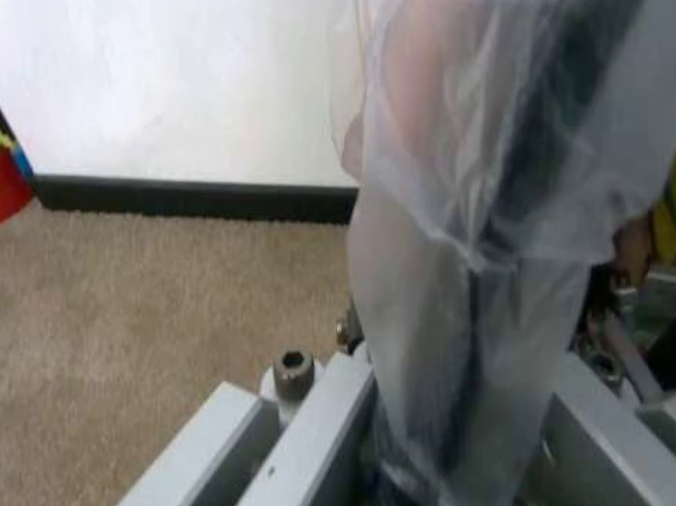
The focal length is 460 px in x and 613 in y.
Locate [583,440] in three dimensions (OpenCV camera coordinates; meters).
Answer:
(0.040, 0.023, 0.072)

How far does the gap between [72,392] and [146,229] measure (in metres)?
0.192

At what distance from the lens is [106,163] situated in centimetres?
65.0

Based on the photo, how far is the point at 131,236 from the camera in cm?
66.0

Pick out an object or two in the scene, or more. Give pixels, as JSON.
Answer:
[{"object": "bag", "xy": [491, 239]}]

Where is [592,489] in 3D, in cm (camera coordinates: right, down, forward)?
(4.1, 2.9, 7.2)

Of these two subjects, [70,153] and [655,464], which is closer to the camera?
[655,464]

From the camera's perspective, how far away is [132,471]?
0.487 metres

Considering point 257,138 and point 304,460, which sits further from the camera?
point 257,138

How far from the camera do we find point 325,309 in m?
0.577

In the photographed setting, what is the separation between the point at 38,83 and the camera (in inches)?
23.28

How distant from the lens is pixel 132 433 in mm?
508

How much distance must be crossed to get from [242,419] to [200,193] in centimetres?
59.8

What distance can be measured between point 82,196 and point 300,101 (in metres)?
0.353

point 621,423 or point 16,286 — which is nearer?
point 621,423

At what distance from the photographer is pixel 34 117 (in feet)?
2.046

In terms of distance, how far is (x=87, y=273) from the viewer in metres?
0.630

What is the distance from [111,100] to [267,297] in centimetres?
26.8
